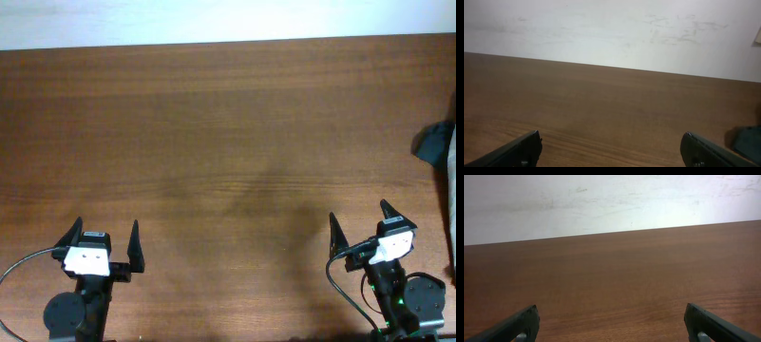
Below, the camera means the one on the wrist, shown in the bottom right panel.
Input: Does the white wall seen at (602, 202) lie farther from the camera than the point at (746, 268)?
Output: Yes
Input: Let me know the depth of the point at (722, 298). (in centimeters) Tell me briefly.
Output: The point at (722, 298) is at a depth of 31.3cm.
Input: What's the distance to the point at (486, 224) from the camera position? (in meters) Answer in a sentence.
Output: Along the camera's viewing axis, the point at (486, 224) is 0.559m out.
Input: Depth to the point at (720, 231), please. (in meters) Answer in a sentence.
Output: The z-distance from the camera to the point at (720, 231) is 0.592m.
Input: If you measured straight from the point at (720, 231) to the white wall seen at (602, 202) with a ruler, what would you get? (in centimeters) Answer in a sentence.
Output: The direct distance between the point at (720, 231) and the white wall seen at (602, 202) works out to 47.3cm.
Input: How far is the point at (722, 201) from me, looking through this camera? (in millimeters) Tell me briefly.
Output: The point at (722, 201) appears at a camera distance of 607mm.
